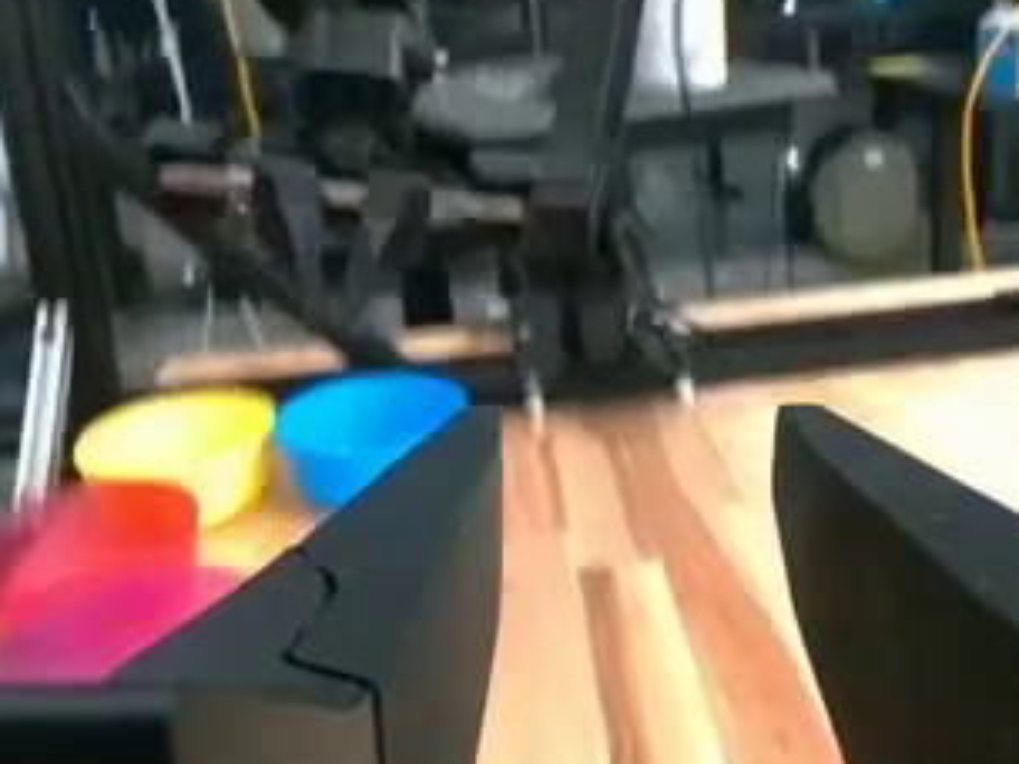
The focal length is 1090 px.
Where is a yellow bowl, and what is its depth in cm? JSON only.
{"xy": [182, 440], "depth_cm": 70.7}
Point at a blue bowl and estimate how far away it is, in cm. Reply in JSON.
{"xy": [353, 423], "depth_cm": 72.6}
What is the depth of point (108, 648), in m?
0.51
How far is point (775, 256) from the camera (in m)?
3.88
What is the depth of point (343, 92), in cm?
54.0
